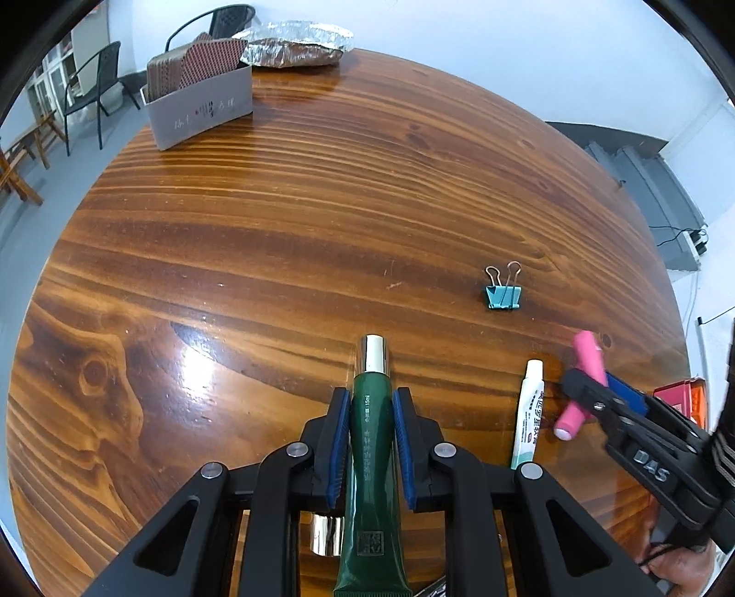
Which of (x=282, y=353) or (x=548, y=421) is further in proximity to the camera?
(x=548, y=421)

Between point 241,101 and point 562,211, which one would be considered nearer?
point 241,101

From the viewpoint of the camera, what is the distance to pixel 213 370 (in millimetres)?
134

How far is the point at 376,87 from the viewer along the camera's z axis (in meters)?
0.279

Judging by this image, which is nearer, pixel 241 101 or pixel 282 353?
pixel 282 353

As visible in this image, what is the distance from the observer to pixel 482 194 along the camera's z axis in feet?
0.764

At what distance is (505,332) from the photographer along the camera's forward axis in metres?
0.183

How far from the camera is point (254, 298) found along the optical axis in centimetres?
15.2

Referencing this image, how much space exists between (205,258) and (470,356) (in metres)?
0.179

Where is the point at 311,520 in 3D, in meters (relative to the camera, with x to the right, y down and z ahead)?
(-0.031, 0.100, 0.116)

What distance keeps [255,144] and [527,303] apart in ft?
0.864

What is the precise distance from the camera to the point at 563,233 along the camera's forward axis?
25.1 cm

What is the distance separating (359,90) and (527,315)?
323 millimetres

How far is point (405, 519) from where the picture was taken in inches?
5.02

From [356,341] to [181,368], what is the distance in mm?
101

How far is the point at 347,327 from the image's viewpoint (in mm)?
159

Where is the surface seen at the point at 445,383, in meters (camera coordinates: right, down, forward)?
(0.043, 0.035, 0.160)
